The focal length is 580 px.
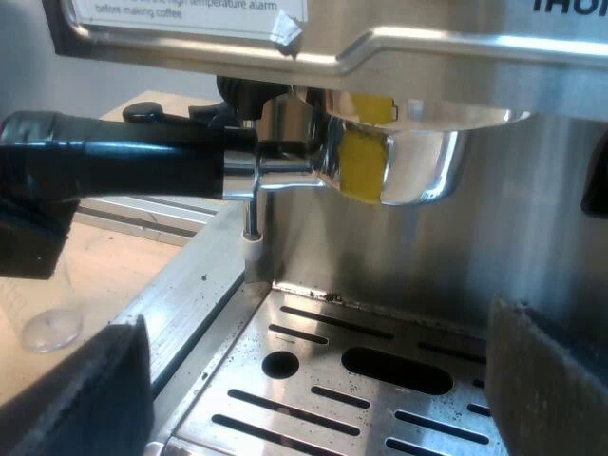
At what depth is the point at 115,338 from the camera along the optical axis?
0.327ft

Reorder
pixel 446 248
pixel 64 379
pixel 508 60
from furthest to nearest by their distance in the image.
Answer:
pixel 446 248, pixel 508 60, pixel 64 379

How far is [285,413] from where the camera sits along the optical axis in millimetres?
274

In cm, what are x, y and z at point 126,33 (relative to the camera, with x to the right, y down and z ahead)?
(-5.2, -5.8, 16.5)

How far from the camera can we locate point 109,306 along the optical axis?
0.430m

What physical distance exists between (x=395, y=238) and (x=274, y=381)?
9.7cm

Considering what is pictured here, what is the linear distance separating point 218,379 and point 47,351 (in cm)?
16.2

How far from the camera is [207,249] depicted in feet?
1.293

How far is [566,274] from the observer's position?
0.287 m

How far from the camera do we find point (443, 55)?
0.455ft

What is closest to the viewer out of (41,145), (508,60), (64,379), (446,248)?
(64,379)

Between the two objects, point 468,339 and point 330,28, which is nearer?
point 330,28

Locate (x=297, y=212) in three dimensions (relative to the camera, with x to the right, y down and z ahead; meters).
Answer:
(-0.008, -0.015, 0.322)

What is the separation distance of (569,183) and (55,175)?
0.219 metres

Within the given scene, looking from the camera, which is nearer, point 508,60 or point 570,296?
point 508,60

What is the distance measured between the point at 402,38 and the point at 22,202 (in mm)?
161

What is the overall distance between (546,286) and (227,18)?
0.215m

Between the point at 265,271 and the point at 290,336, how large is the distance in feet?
0.163

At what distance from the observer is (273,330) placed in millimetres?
322

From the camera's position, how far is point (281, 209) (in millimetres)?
325

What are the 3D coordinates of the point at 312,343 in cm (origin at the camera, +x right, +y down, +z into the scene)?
(0.0, 5.7, 31.3)

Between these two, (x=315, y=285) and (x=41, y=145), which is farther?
(x=315, y=285)

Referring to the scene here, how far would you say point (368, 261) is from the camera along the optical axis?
324mm
